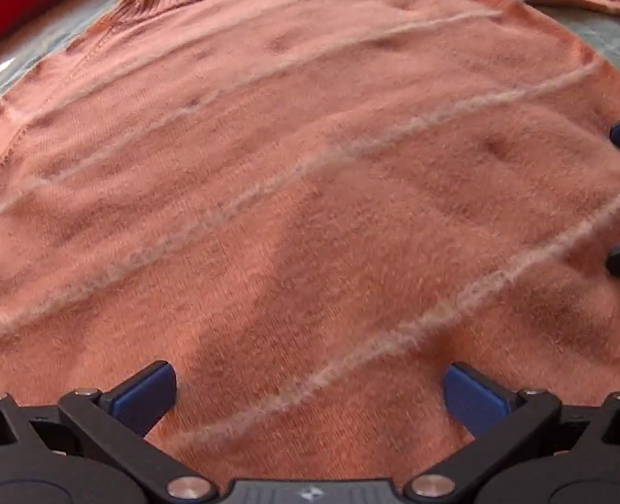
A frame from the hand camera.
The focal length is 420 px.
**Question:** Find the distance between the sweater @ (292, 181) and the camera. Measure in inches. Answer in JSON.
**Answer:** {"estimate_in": 7.8}

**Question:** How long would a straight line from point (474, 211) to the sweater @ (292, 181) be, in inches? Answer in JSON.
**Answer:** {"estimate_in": 3.4}

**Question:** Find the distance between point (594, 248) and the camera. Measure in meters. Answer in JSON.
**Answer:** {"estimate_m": 0.168}

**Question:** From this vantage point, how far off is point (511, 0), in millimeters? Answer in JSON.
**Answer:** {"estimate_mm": 277}

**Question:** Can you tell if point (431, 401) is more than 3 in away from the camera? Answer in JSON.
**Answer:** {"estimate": true}

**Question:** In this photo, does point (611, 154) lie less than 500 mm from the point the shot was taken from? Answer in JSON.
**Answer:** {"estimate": true}

